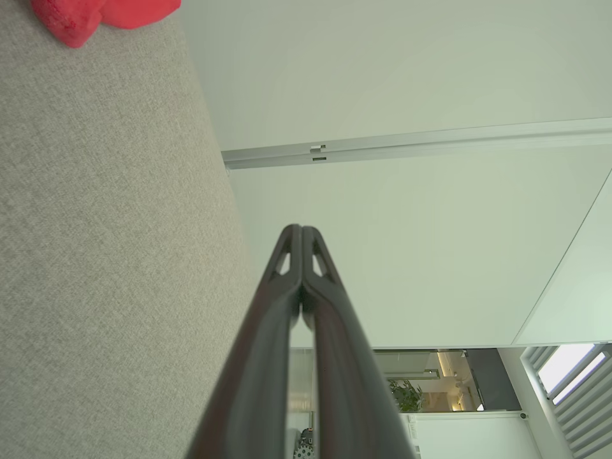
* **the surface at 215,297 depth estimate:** 0.332 m.
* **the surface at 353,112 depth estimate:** 0.661 m.
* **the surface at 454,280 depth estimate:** 1.047 m.
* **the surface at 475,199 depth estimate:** 0.827 m.
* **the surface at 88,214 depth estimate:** 0.167 m.
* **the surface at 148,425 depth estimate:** 0.218 m.
